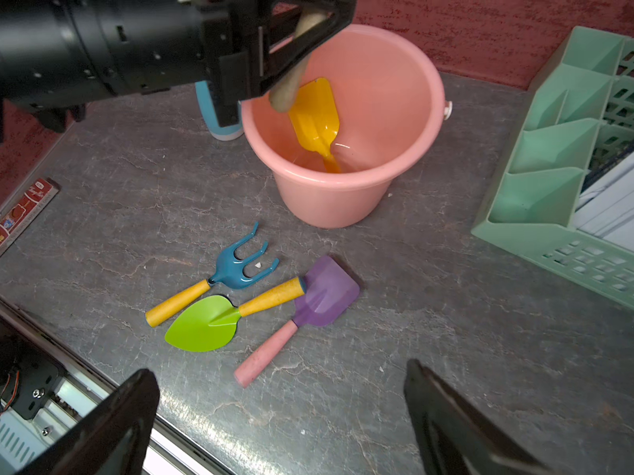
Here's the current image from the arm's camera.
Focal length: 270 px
### how far do the fingers have to go forward to get to the yellow scoop
365 mm along the approach axis.

### Across and up/down, how far is the yellow scoop from where the TCP is pointing?
49 mm to the right and 57 mm up should do it.

